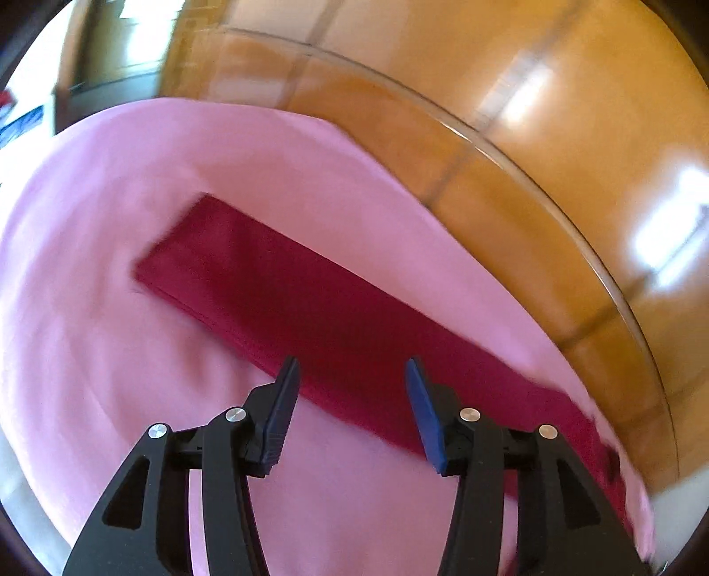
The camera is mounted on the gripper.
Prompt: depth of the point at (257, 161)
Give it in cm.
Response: 28.3

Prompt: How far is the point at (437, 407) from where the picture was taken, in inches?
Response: 3.3

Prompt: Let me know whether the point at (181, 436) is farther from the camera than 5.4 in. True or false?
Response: false

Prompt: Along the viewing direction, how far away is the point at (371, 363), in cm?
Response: 19.7

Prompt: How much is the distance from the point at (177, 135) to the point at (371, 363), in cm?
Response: 33.8

